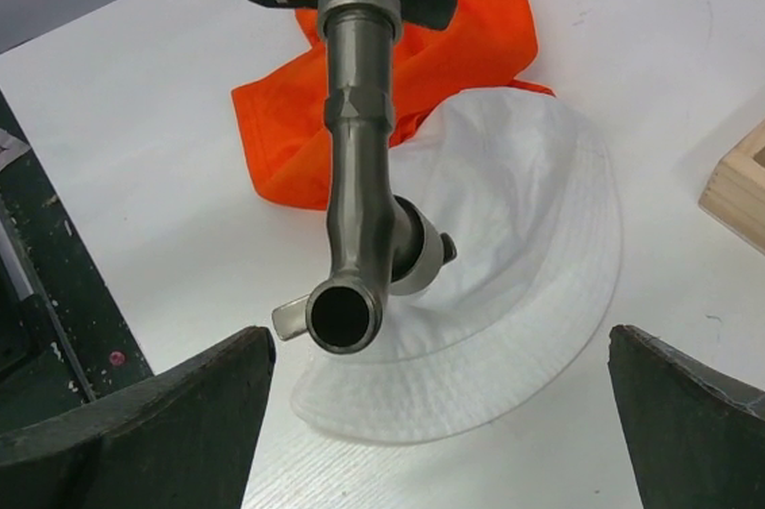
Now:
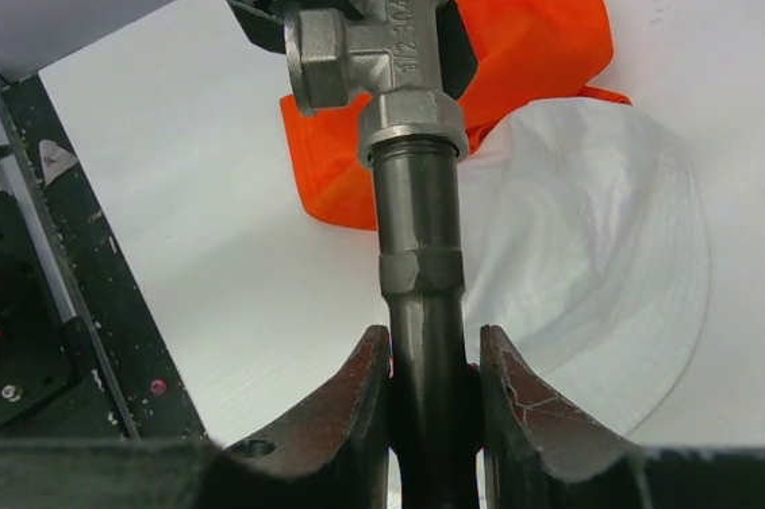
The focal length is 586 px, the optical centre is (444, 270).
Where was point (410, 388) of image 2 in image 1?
moved
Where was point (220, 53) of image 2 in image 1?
[172, 47]
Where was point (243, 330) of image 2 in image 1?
[199, 302]
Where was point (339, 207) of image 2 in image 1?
[290, 188]
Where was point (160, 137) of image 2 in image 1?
[113, 125]
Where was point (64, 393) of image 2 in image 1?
[24, 365]
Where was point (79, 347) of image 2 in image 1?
[37, 323]
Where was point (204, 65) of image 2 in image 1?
[156, 58]
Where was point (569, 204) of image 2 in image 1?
[494, 179]
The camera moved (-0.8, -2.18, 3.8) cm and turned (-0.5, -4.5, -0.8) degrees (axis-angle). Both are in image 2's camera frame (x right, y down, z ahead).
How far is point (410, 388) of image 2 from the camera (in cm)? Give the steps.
Same point in image 1: it moved, so can't triangulate
Depth: about 12.0 cm
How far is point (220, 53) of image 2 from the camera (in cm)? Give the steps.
Same point in image 1: (172, 47)
Lens distortion: small
With the camera's turn undone = (172, 47) rotated by (0.5, 4.5, 0.8) degrees = (228, 45)
Disparity in x = 228 - 220 = 8 px, too small to triangulate
Depth: about 51.7 cm
